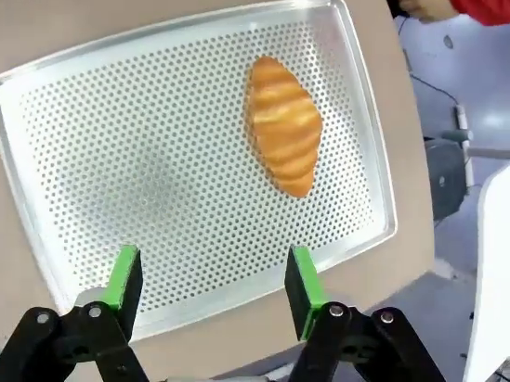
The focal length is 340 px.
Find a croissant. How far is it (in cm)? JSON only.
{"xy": [283, 117], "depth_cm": 30.4}
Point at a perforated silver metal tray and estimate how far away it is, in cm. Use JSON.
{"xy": [124, 149], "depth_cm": 32.0}
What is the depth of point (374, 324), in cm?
8.8
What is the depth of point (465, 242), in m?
1.552
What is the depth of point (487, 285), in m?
0.460
